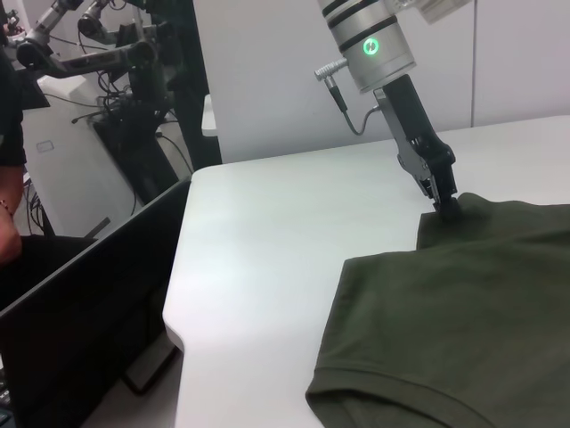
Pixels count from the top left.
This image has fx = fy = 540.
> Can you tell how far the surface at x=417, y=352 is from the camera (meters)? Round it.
approximately 0.40 m
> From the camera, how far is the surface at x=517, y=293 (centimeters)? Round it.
approximately 44 cm
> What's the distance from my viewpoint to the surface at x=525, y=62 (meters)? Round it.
approximately 0.79 m
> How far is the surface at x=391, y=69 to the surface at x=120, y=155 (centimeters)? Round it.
approximately 134 cm
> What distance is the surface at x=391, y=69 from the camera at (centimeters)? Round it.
approximately 49 cm
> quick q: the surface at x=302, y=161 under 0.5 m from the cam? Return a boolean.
false
